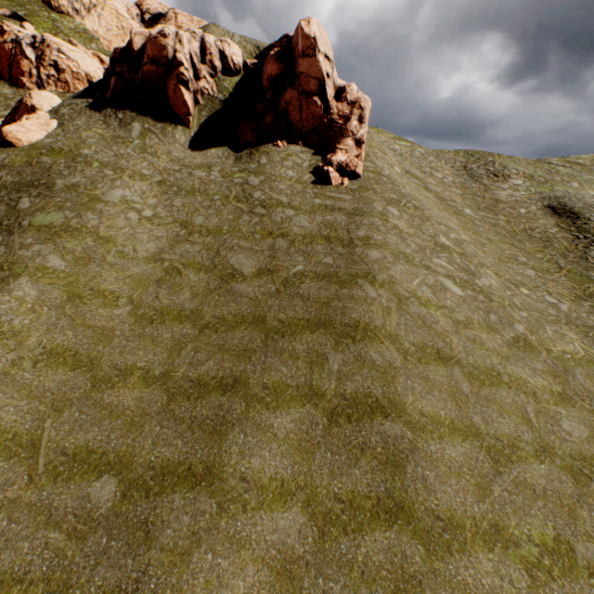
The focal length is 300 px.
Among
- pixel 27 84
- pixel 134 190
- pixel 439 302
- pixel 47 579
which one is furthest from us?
pixel 27 84

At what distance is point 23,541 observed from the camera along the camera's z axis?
820cm

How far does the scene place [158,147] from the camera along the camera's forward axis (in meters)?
22.3

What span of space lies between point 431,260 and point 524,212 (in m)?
19.4

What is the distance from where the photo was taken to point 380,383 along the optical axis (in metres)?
11.6

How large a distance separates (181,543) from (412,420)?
8.19 metres

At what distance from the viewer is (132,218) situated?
17422 mm

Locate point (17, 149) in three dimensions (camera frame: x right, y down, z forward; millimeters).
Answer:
(-18593, -9775, 19734)

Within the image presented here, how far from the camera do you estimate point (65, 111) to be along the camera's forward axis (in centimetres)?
2309

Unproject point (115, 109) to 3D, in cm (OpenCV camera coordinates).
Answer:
(-1402, -1453, 2295)

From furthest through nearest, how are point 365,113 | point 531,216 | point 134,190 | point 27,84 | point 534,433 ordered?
point 27,84 → point 531,216 → point 365,113 → point 134,190 → point 534,433

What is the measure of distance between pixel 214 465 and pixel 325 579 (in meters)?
4.28

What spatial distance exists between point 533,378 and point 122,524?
17277 millimetres

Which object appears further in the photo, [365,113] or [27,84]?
[27,84]

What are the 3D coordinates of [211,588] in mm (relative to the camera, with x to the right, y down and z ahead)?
(-2170, 7379, 7508)

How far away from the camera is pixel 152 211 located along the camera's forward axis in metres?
18.3

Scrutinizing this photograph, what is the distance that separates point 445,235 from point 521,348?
29.3 feet

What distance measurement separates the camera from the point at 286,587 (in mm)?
7770

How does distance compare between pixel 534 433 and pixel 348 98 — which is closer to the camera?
pixel 534 433

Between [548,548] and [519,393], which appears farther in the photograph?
[519,393]

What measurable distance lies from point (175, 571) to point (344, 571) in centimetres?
445

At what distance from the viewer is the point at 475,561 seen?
841 cm

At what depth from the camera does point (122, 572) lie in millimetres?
7727
